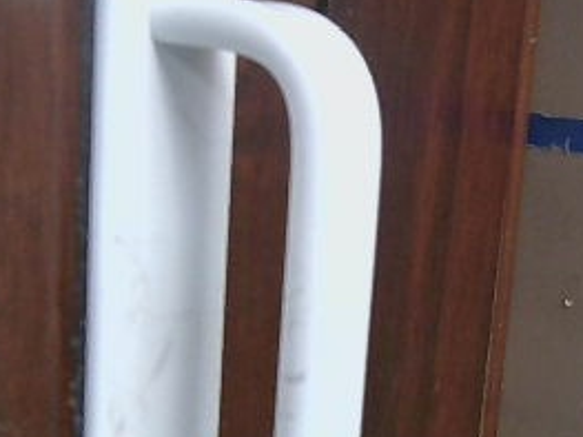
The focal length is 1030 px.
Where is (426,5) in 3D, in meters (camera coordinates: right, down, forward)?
(0.030, -0.047, 0.224)

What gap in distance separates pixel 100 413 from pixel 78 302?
0.017 metres

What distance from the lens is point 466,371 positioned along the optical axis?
279 mm

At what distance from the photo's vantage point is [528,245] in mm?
292

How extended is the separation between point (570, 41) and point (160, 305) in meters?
0.168

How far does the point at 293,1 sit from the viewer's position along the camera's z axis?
0.182 metres

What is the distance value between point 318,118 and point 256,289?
0.182 feet

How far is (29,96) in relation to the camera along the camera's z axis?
0.137m

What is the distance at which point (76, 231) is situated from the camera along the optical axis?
14.7 cm

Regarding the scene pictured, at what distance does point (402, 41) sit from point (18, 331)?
4.33 inches

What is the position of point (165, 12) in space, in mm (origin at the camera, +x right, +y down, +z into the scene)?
(-17, -28, 144)

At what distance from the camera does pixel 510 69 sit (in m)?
0.273

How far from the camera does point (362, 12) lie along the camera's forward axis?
201mm

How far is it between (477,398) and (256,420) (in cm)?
11.3

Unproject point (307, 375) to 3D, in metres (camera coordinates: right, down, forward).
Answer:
(0.002, 0.022, 0.143)

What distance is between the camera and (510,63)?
10.71 inches

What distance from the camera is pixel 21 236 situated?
13.9 centimetres
